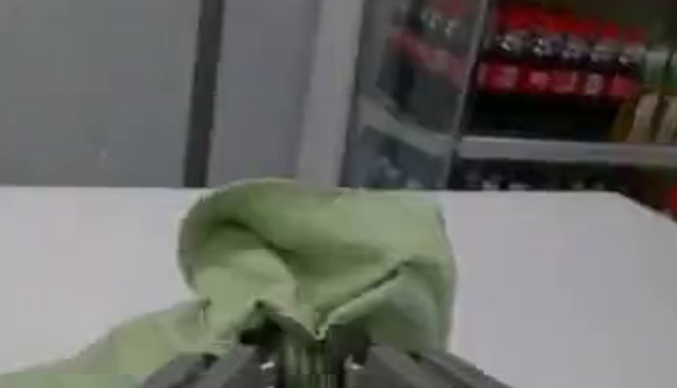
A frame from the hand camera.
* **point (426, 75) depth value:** 123.7 cm
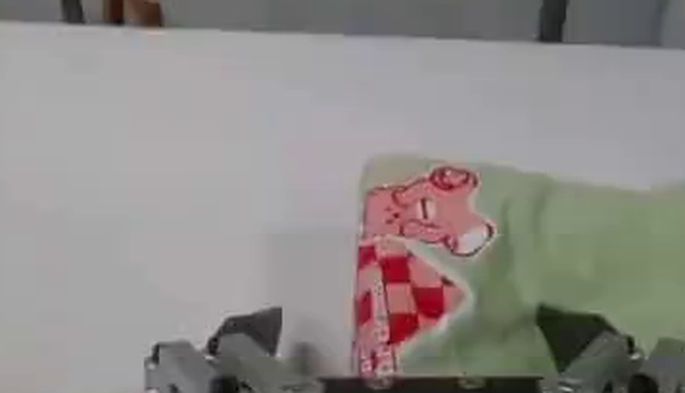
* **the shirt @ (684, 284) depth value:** 27.2 cm
